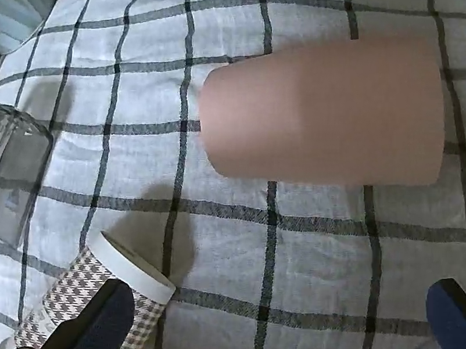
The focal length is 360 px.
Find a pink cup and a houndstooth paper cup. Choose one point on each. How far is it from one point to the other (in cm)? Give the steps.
Pink cup: pixel (325, 112), depth ≈ 14.6 cm
Houndstooth paper cup: pixel (69, 288), depth ≈ 14.4 cm
Offset across the image ≈ 14.4 cm
Depth offset = 14.6 - 14.4 = 0.2 cm
Straight-line distance = √(offset across the image² + depth offset²) = √(14.4² + 0.2²) = 14.4 cm
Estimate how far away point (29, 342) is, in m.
0.128
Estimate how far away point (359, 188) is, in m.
0.196
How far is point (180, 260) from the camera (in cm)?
19.7
